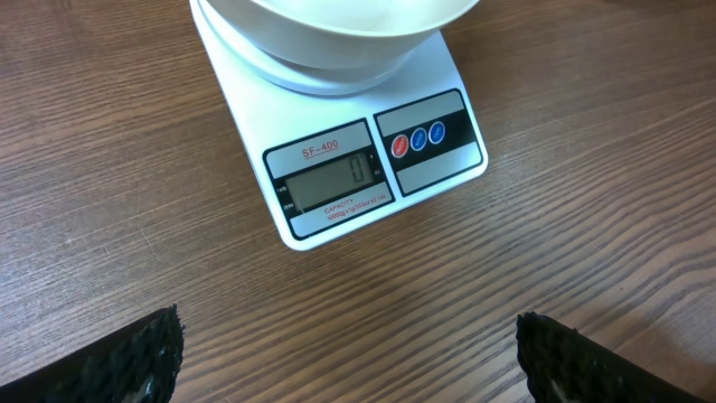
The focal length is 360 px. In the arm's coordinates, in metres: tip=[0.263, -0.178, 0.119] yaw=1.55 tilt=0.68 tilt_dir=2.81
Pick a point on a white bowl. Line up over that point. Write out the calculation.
White bowl: at (324, 34)
Going straight down, the gripper lands at: (305, 296)
Offset right in the image: about -0.006 m, ignoring height (the point only appears right of the landing spot because of the viewpoint)
Offset up in the image: about 0.106 m
Image right, in the arm's axes = (cos(yaw), sin(yaw)) = (cos(1.55), sin(1.55)) = (0.021, 1.000)
Image up, in the arm's axes = (-sin(yaw), cos(yaw)) = (-1.000, 0.021)
Move = offset right * image right + offset up * image up = -0.006 * (0.021, 1.000) + 0.106 * (-1.000, 0.021) = (-0.106, -0.004) m
New position = tip + move = (0.263, -0.178) + (-0.106, -0.004) = (0.157, -0.182) m
Distance to move = sqrt((-0.106)^2 + (-0.004)^2) = 0.106 m
Already lined up (within 0.02 m)? 0.106 >= 0.02, so no
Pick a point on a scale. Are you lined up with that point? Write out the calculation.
Scale: at (361, 138)
Going straight down, the gripper lands at: (305, 296)
Offset right in the image: about 0.029 m
Offset up in the image: about 0.096 m
Image right, in the arm's axes = (cos(yaw), sin(yaw)) = (cos(1.55), sin(1.55)) = (0.021, 1.000)
Image up, in the arm's axes = (-sin(yaw), cos(yaw)) = (-1.000, 0.021)
Move = offset right * image right + offset up * image up = 0.029 * (0.021, 1.000) + 0.096 * (-1.000, 0.021) = (-0.095, 0.031) m
New position = tip + move = (0.263, -0.178) + (-0.095, 0.031) = (0.168, -0.147) m
Distance to move = sqrt((-0.095)^2 + 0.031^2) = 0.100 m
Lined up (within 0.02 m)? 0.100 >= 0.02, so no
